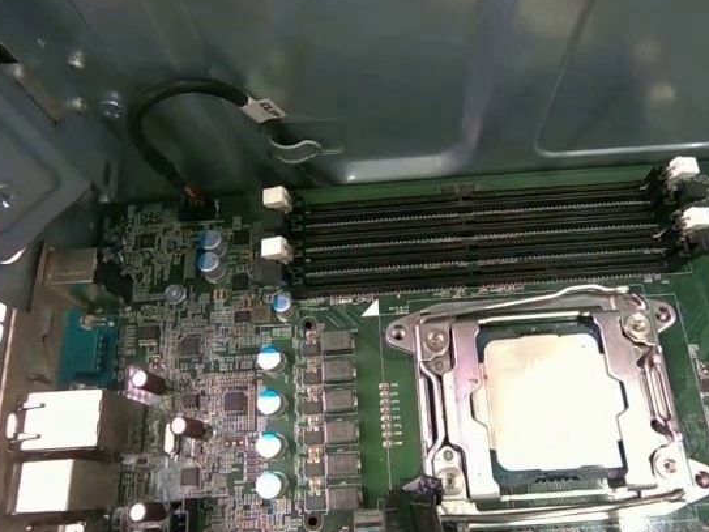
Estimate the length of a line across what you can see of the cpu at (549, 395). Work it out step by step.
Physical size ≈ 4.4 cm
Edge pixels: (549, 333), (549, 469)
Size in the image = 469 − 333 = 136 px
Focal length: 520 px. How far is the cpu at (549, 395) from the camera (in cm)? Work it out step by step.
Distance from the camera = focal length × physical size / size in the image = 520 × 4.4 / 136 = 16.8 cm
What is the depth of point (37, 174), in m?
0.14
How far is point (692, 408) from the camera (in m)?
0.17
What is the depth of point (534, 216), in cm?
19.5
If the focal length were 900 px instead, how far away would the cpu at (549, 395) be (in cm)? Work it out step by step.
Distance from the camera = focal length × physical size / size in the image = 900 × 4.4 / 136 = 29.1 cm
